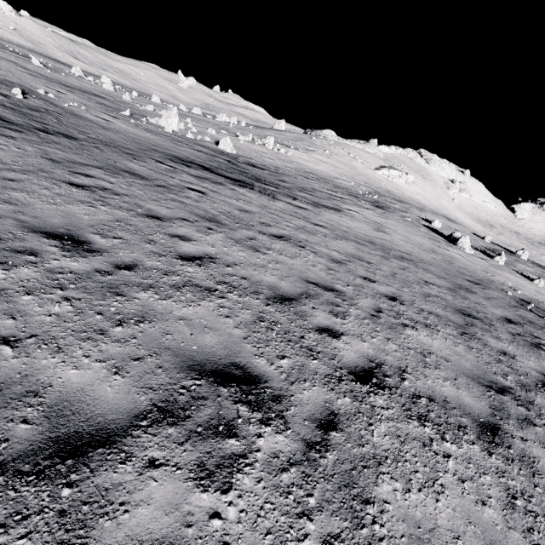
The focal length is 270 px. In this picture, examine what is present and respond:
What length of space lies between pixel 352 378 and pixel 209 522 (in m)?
2.85

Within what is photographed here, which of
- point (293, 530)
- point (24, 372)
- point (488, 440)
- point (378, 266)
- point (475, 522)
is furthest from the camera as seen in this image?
point (378, 266)

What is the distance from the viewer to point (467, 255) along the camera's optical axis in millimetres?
22828

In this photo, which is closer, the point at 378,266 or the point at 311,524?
the point at 311,524

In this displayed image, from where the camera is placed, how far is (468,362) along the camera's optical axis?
20.6 feet

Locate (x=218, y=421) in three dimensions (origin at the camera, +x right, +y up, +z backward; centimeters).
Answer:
(-60, -164, -301)

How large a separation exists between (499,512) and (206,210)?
29.8 feet

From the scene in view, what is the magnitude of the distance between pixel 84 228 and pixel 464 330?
9931mm

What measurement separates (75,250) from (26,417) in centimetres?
313

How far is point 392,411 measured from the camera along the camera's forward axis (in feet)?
13.4

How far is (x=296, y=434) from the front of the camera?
3.21 meters

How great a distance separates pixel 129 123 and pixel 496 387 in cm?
2454

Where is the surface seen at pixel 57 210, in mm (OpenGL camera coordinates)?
(-4512, 1296, -5719)

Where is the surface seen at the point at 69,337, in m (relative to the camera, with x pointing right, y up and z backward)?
(-2.42, -0.78, -3.25)

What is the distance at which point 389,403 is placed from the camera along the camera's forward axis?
4.21m

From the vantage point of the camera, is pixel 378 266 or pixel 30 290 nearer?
pixel 30 290

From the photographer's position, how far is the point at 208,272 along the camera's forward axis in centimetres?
569

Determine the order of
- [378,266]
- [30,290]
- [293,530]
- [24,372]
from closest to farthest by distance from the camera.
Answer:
[293,530], [24,372], [30,290], [378,266]

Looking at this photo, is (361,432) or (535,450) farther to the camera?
(535,450)

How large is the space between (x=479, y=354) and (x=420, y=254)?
34.4 feet

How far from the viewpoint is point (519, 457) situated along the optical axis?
4184 millimetres

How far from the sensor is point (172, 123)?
2583 cm

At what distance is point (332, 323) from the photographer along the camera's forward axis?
18.6ft
